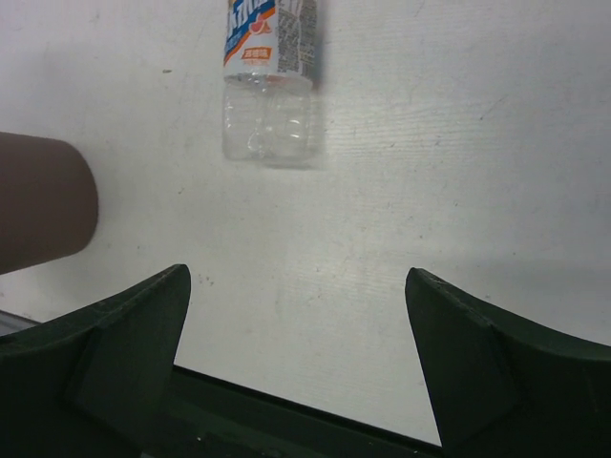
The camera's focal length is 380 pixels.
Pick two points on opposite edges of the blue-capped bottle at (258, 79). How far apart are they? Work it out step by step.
Real span ≈ 7.3 cm
Endpoints: (224, 78), (311, 82)
Span in pixels = √((311 − 224)² + (82 − 78)²) = 87 px
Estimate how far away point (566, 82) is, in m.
0.27
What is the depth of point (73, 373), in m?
0.07
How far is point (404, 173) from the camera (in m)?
0.32
